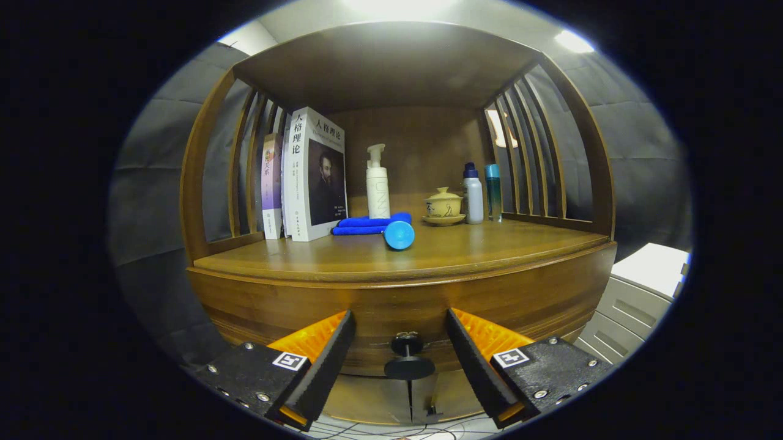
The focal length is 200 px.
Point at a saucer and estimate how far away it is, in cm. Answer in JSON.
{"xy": [438, 220], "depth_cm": 37.6}
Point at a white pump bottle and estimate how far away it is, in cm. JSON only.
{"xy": [376, 172], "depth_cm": 38.1}
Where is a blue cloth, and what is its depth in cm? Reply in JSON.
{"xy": [359, 225], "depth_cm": 35.3}
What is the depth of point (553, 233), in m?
0.218
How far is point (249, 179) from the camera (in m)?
0.281
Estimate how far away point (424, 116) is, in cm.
46.6
